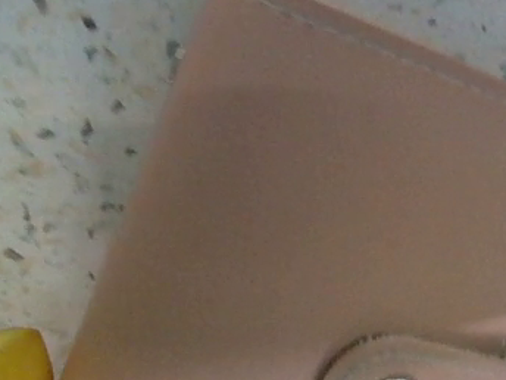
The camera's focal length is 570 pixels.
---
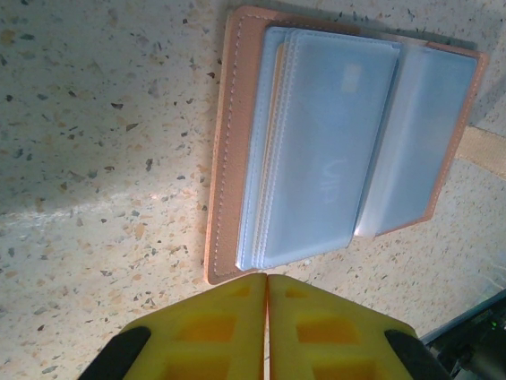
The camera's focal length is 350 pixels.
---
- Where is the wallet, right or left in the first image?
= right
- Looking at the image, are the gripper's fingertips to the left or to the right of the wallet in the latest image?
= left
